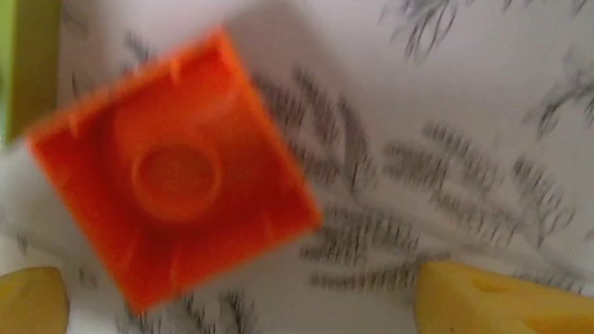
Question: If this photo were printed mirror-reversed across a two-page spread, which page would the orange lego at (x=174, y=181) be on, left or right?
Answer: right

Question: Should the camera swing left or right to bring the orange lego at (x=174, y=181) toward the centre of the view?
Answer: left

